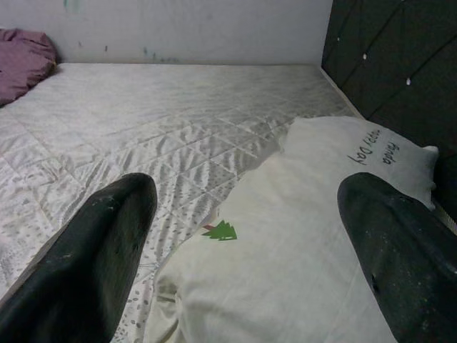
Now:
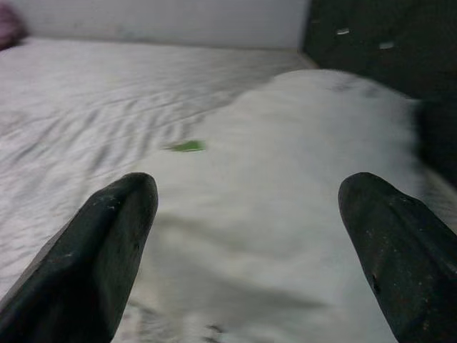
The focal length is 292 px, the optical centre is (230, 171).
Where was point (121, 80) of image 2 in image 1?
[151, 112]
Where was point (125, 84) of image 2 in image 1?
[155, 117]
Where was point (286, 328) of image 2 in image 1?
out of view
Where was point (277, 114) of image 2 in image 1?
[301, 196]
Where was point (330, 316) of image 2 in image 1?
out of view
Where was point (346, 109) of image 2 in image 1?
hidden
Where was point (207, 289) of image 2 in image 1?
out of view
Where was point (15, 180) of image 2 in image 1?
hidden
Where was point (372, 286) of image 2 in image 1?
on the gripper
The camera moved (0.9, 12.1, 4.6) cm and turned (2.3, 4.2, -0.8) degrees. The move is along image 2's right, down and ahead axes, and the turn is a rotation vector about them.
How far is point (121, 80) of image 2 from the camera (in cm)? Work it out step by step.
Match in image 1: (151, 112)
Lens distortion: small
Without the rotation = (151, 112) rotated by (-2.3, -4.2, 0.8) degrees = (129, 122)
Disparity in y = 122 - 80 = 42 px
Pixels from centre = 122 - 171 = -49 px
Depth = (focal length * move down - pixels from centre * move ahead) / disparity = (292 * 12.1 - (-49) * 4.6) / 42 = (3533.2 - (-225.4)) / 42 = 3758.6 / 42 = 89.5 cm
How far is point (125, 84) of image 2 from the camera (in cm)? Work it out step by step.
Match in image 1: (155, 117)
Lens distortion: small
Without the rotation = (155, 117) rotated by (-2.3, -4.2, 0.8) degrees = (133, 127)
Disparity in y = 127 - 84 = 43 px
Pixels from centre = 127 - 171 = -44 px
Depth = (focal length * move down - pixels from centre * move ahead) / disparity = (292 * 12.1 - (-44) * 4.6) / 43 = (3533.2 - (-202.4)) / 43 = 3735.6 / 43 = 86.9 cm
